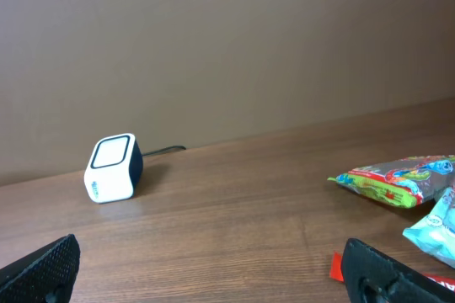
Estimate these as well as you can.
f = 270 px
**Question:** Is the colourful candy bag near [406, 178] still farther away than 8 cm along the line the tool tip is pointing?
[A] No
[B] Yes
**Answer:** [B] Yes

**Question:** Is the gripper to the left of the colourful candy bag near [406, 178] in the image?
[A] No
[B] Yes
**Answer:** [B] Yes

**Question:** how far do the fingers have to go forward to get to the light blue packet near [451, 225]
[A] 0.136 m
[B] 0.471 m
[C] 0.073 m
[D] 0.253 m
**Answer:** [A] 0.136 m

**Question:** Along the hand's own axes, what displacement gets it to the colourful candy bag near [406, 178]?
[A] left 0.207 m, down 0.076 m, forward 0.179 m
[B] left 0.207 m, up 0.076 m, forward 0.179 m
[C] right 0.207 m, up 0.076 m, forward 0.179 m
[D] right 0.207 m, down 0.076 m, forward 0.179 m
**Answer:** [D] right 0.207 m, down 0.076 m, forward 0.179 m

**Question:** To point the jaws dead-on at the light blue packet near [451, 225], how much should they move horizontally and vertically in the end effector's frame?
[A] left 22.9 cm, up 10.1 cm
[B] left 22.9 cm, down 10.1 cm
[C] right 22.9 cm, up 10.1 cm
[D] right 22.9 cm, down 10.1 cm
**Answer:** [D] right 22.9 cm, down 10.1 cm

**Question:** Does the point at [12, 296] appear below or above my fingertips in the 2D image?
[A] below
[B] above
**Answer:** [A] below

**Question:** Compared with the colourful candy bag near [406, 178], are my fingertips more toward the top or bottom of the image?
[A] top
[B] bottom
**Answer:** [B] bottom

